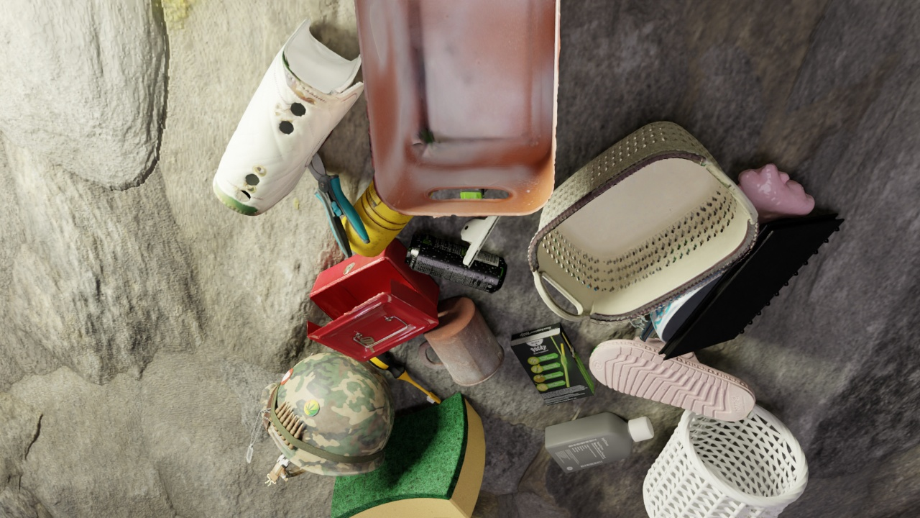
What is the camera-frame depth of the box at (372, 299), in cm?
95.7
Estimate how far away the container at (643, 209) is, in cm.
78.3
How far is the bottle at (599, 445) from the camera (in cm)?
112.3
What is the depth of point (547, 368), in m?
1.026
